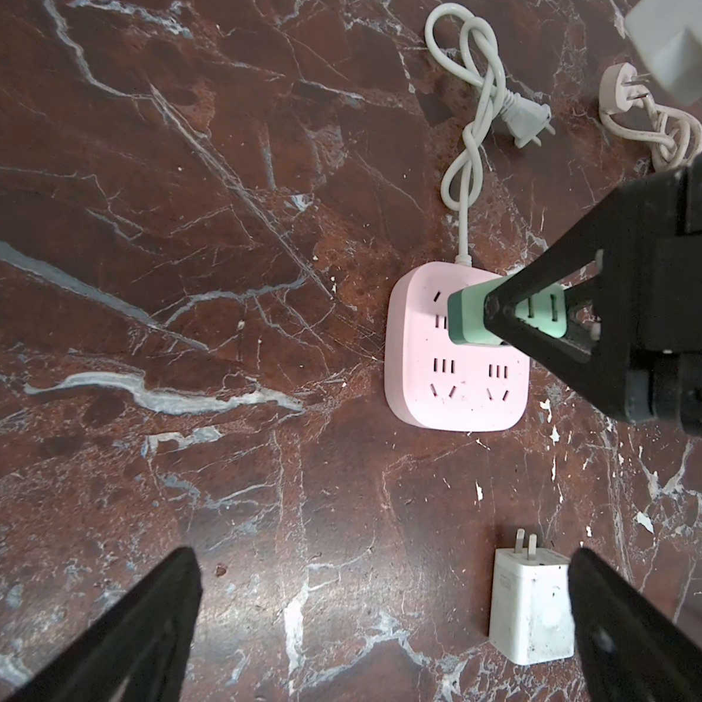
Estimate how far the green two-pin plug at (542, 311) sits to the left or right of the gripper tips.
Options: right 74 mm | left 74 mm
right 74 mm
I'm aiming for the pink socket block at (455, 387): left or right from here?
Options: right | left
right
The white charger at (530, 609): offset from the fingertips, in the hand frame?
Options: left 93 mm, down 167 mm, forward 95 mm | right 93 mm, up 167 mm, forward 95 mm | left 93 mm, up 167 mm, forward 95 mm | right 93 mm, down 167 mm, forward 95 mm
right 93 mm, down 167 mm, forward 95 mm
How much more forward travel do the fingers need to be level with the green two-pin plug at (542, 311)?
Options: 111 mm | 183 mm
111 mm
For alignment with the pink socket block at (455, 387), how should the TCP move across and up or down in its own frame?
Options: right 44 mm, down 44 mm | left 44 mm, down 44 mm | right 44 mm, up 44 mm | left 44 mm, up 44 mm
right 44 mm, down 44 mm
